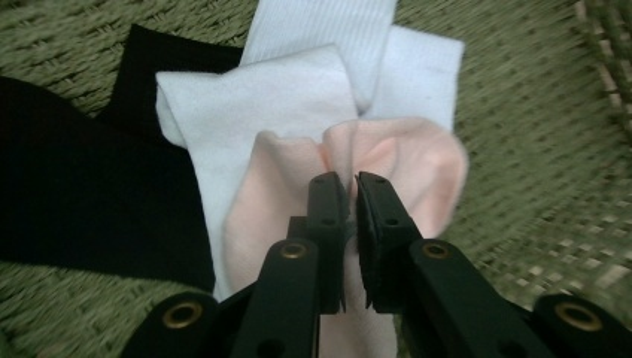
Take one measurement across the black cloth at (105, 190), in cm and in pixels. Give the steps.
Actual span ≈ 9.8 cm
Edge pixels: (97, 270), (120, 65)
Apparent span = √((120 − 97)² + (270 − 65)²) = 206 px
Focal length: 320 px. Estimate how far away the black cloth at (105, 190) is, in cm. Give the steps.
Distance from the camera = focal length × actual span / apparent span = 320 × 9.8 / 206 = 15.2 cm
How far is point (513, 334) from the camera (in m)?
0.049
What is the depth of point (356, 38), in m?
0.169
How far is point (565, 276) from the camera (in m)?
0.159
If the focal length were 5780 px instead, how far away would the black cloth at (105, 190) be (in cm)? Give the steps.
Distance from the camera = focal length × actual span / apparent span = 5780 × 9.8 / 206 = 275.0 cm
